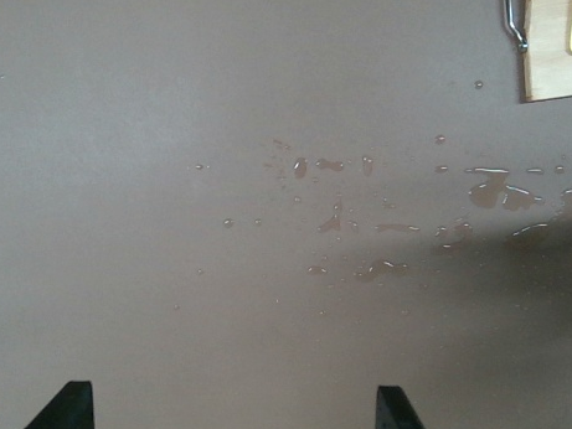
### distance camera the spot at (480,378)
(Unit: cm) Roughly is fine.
65 cm

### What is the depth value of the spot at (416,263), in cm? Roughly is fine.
62 cm

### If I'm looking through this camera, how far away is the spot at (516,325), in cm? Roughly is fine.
64 cm

